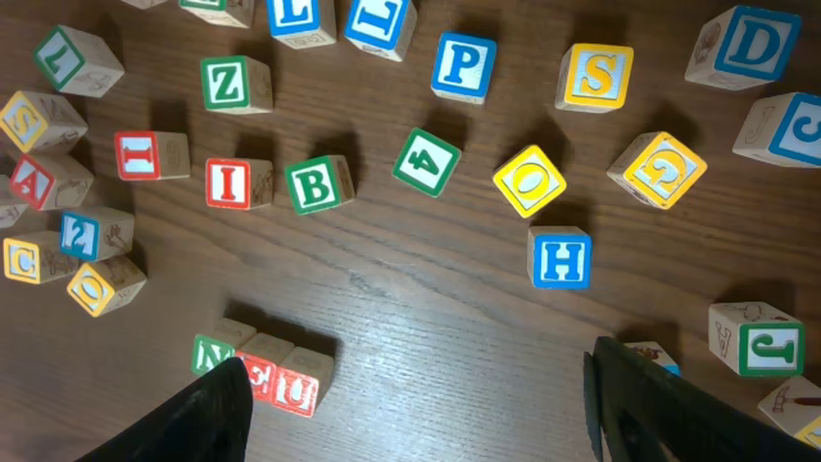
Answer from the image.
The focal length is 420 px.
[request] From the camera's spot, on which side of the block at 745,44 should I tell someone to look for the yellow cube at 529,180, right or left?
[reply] Left.
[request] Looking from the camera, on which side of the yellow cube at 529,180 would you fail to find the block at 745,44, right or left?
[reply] Left.
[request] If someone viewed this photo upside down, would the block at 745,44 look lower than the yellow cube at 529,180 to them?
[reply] Yes.
